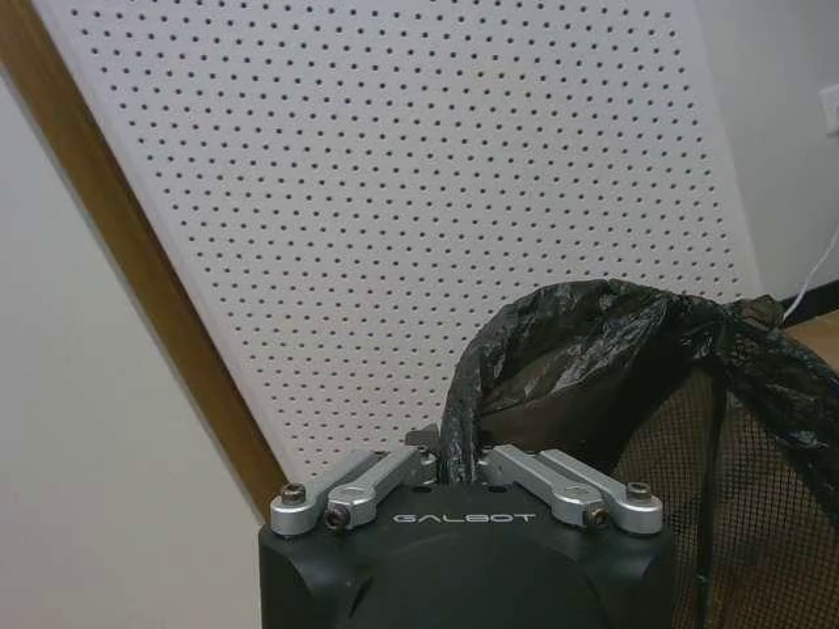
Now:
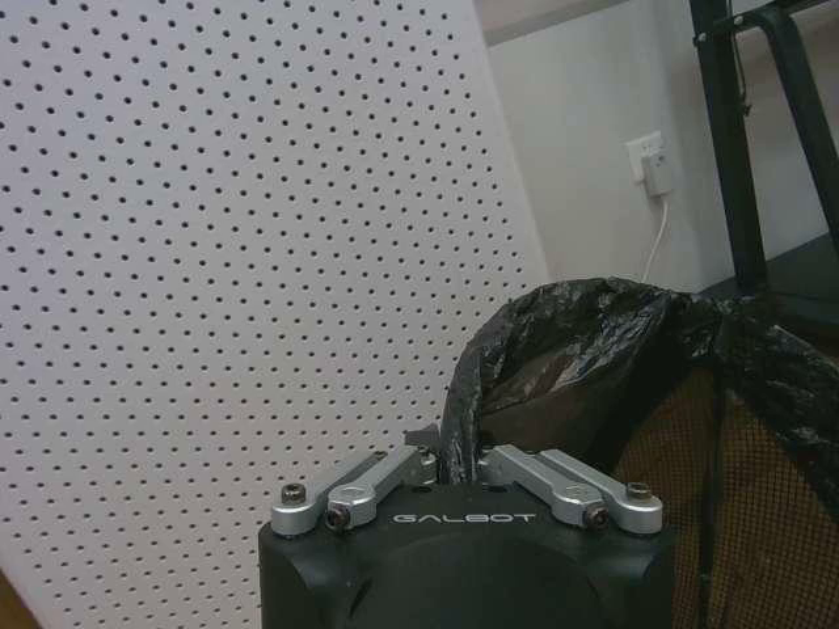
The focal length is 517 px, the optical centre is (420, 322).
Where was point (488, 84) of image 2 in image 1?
[705, 56]
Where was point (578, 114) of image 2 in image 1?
[766, 63]
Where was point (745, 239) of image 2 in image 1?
out of view
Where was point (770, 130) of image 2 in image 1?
out of view
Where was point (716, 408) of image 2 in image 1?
moved
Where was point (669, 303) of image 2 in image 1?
on the gripper
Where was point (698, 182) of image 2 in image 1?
out of view
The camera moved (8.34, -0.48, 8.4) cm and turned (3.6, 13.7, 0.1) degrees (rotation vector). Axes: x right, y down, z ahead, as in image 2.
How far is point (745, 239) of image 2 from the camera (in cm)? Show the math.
Match in image 1: out of view, so can't triangulate
Depth: about 101.5 cm
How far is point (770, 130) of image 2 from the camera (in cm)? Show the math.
Match in image 1: out of view, so can't triangulate
Depth: about 114.3 cm
